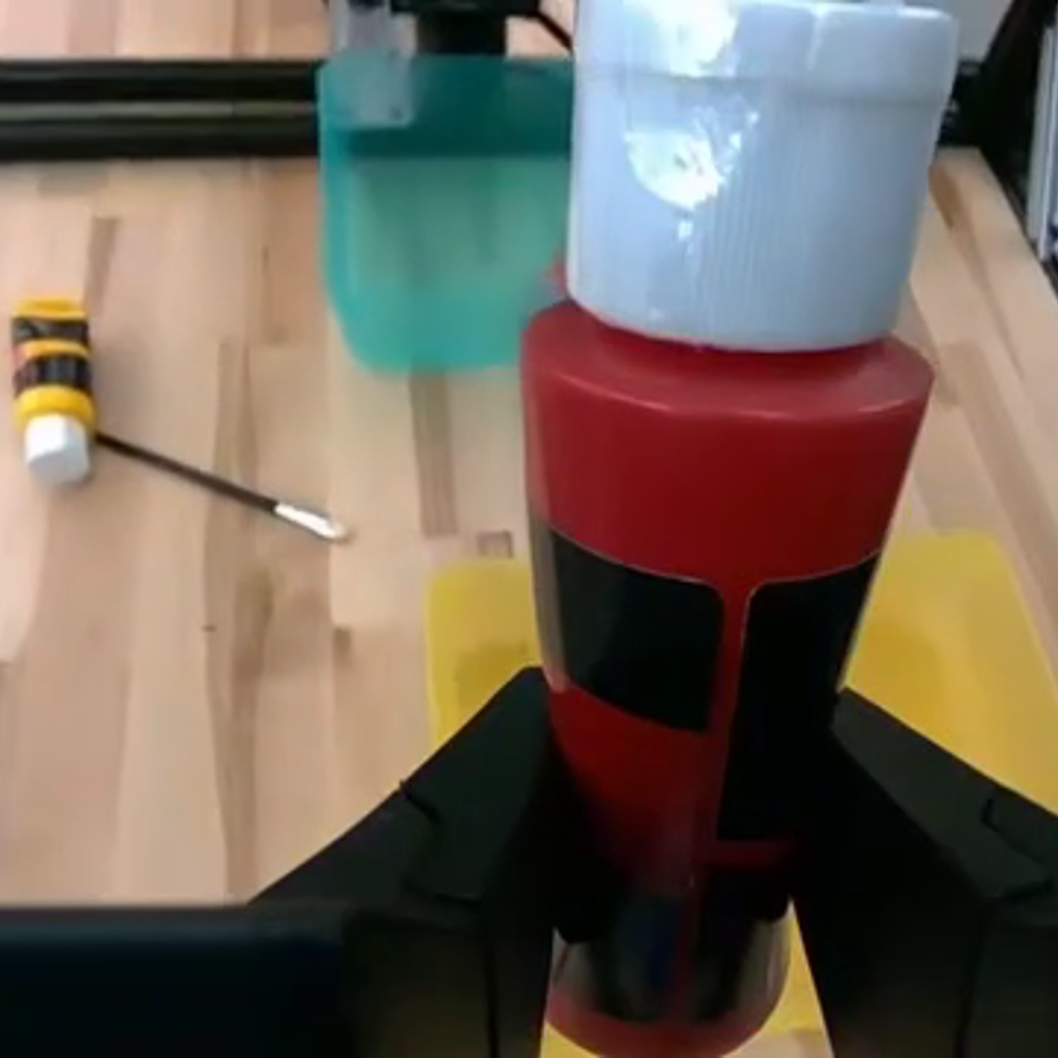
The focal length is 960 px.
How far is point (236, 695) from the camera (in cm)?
42.0
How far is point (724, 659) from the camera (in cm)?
7.4
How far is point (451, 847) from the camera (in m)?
0.065
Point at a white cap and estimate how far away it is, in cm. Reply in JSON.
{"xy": [762, 104], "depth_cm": 5.9}
